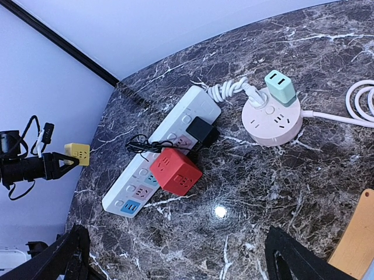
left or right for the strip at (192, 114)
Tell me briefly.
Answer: Looks like right.
